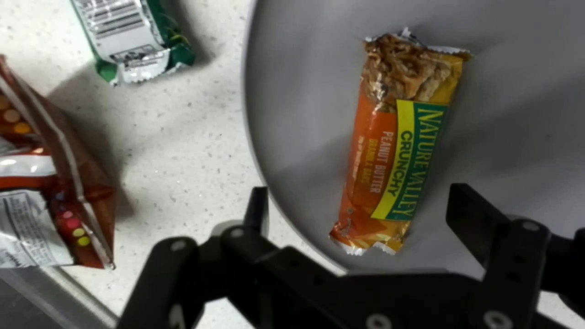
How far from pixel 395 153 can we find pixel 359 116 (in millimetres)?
25

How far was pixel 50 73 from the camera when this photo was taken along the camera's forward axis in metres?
0.183

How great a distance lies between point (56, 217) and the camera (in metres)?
0.182

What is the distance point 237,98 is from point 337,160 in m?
0.068

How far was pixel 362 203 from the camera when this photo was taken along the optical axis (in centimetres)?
18.0

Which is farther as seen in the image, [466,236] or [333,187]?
[333,187]

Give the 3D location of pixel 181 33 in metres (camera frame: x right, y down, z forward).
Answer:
(-0.055, -0.062, 0.162)

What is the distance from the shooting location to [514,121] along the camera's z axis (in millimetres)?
186

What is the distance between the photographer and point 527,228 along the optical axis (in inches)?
4.26

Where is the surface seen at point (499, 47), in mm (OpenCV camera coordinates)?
(104, -58, 170)

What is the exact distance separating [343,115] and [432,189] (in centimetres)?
7.4

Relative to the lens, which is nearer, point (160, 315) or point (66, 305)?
point (160, 315)

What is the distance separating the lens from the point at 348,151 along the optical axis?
0.195 metres

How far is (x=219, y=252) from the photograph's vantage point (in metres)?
0.113

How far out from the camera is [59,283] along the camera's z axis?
24.5 cm

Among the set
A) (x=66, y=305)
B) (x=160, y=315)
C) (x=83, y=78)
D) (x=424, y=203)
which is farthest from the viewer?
(x=66, y=305)

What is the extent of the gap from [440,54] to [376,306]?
0.123 metres

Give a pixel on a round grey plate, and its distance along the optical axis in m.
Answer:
(296, 92), 0.180 m
